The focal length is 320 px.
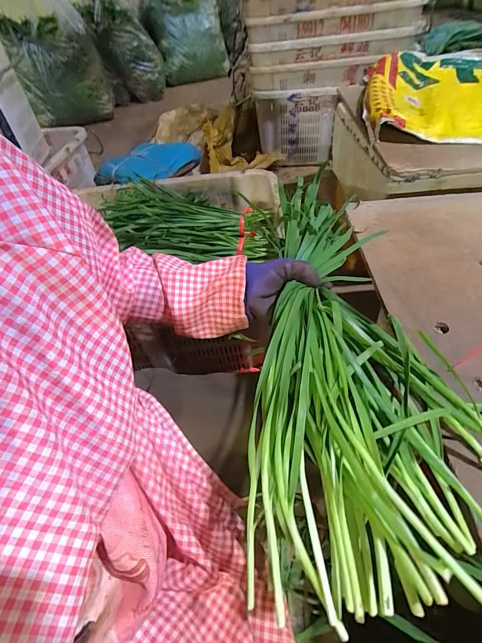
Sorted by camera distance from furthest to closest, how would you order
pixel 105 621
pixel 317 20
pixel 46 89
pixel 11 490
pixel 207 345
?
1. pixel 46 89
2. pixel 317 20
3. pixel 207 345
4. pixel 105 621
5. pixel 11 490

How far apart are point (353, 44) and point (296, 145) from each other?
0.426 m

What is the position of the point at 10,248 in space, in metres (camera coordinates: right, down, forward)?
(-0.144, -0.047, 0.203)

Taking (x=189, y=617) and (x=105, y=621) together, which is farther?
(x=189, y=617)

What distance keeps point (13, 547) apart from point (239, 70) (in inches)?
67.77

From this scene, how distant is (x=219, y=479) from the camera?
1.284 ft

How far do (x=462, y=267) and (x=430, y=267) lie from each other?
0.056 metres

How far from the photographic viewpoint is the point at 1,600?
0.200m

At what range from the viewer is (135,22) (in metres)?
1.828

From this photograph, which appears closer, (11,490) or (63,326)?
(11,490)

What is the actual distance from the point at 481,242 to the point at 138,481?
0.695m

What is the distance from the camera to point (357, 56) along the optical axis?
3.997 feet

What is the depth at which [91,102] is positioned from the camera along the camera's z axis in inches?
77.97

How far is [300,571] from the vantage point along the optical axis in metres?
0.631

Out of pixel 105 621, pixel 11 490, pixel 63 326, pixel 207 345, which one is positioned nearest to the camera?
pixel 11 490

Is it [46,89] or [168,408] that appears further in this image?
[46,89]

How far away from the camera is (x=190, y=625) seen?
0.352 m

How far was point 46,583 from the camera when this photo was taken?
0.700 feet

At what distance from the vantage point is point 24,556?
212 mm

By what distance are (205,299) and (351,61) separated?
1416mm

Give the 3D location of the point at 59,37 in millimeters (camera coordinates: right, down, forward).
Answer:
(-1038, -1626, 1753)

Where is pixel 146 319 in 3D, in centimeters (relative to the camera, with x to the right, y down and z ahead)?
(-12.4, -0.4, 42.8)

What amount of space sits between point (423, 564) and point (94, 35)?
258.7 cm
